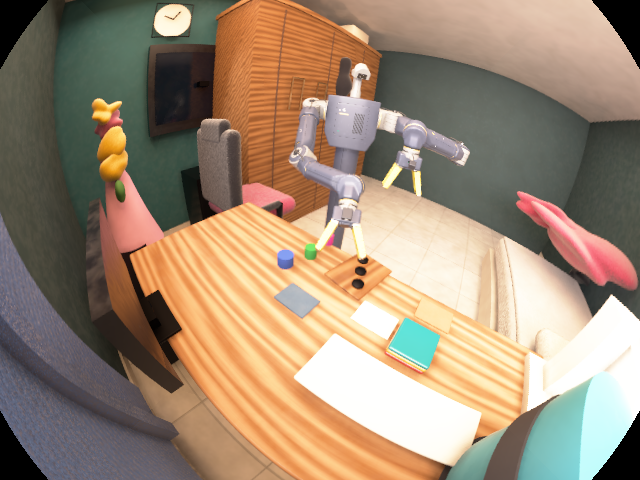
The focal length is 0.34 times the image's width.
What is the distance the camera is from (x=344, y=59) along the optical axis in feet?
5.97

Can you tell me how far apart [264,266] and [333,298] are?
275 mm

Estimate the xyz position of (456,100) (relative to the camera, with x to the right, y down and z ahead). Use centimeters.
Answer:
(230.3, -235.4, 264.9)

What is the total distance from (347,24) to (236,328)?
3678 mm

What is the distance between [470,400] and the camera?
0.38 metres

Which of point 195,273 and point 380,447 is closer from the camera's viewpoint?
point 380,447

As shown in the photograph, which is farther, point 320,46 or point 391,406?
point 320,46

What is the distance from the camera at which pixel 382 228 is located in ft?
8.61

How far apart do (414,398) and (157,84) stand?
7.889 feet

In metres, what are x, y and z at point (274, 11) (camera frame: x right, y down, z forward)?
(-0.356, -1.786, 1.005)

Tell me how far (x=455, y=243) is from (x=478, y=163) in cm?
166.1

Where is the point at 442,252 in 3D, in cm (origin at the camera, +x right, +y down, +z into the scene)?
(146.6, 15.0, 233.1)

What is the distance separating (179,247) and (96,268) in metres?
0.61

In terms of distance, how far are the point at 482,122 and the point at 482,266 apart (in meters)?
2.44

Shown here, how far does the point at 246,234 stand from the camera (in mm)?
921

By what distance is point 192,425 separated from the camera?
28.29 inches

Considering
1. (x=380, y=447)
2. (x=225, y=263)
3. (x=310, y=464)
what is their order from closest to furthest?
(x=310, y=464) → (x=380, y=447) → (x=225, y=263)

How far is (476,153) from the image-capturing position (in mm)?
2845

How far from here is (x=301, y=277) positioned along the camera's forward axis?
2.451ft

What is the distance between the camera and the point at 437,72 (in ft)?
8.50

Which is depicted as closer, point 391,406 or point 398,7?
point 391,406

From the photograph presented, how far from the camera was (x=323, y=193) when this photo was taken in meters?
2.79

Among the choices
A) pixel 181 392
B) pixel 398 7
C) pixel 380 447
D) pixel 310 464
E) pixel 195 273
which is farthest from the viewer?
pixel 398 7
